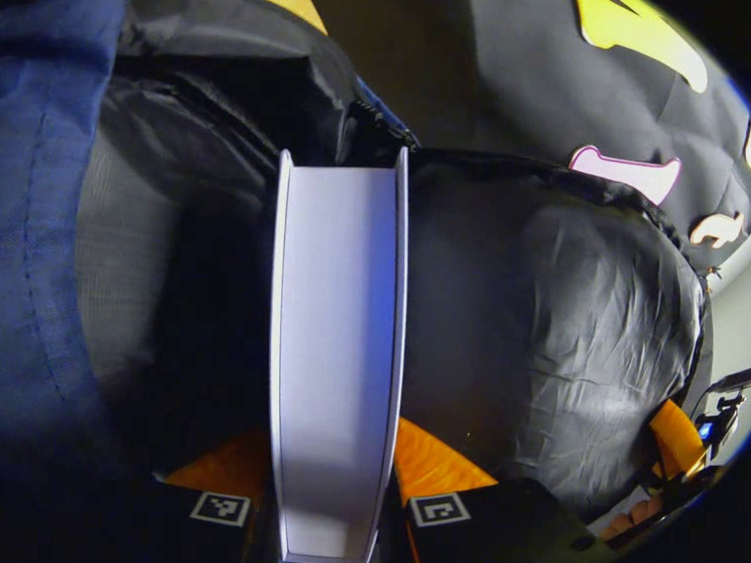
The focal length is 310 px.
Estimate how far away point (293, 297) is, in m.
0.087
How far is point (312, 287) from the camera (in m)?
0.087
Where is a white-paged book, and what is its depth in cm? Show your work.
Location: (335, 322)
Edge pixels: (271, 355), (404, 358)
Apparent span = sqrt((404 - 271)**2 + (358 - 355)**2) = 133 px
Actual span ~ 3.8 cm
Depth = focal length * actual span / apparent span = 310 * 3.8 / 133 = 8.9 cm
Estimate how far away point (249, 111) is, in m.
0.116
